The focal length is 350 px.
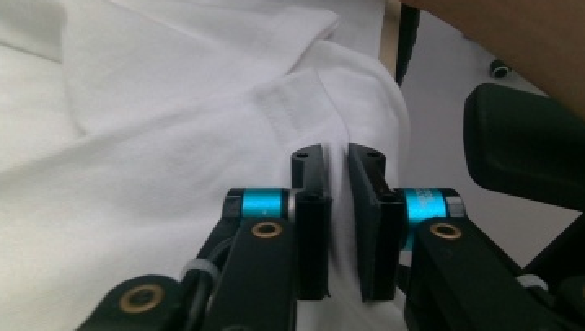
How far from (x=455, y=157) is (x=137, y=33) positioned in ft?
3.27

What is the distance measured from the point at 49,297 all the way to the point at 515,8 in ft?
0.70

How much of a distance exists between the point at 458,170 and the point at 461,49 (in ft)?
1.79

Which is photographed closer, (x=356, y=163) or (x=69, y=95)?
(x=356, y=163)

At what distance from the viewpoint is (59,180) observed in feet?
0.36

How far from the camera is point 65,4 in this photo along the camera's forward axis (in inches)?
5.26

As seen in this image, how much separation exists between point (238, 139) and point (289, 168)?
0.059 feet

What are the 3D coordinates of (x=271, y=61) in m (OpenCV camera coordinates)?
(-0.008, -0.042, 0.143)

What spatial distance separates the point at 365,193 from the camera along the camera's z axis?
8.7 centimetres

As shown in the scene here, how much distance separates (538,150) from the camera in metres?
0.21

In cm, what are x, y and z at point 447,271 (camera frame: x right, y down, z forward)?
(2.7, 1.9, 6.1)

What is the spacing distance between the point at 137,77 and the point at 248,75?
0.04 m

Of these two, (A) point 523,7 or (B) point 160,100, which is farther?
(A) point 523,7

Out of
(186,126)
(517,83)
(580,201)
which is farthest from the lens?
(517,83)

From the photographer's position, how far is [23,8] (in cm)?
14.1

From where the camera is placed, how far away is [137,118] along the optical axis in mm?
107

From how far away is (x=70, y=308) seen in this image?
8.0 cm

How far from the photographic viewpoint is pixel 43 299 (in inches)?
3.14

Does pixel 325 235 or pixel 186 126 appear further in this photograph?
pixel 186 126

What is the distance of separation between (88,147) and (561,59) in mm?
214

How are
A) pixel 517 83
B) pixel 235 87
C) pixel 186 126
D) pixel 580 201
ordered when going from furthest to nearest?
1. pixel 517 83
2. pixel 580 201
3. pixel 235 87
4. pixel 186 126

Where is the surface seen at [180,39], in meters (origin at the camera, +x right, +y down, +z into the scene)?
(-0.045, -0.050, 0.143)

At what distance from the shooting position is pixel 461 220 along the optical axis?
7.7 cm
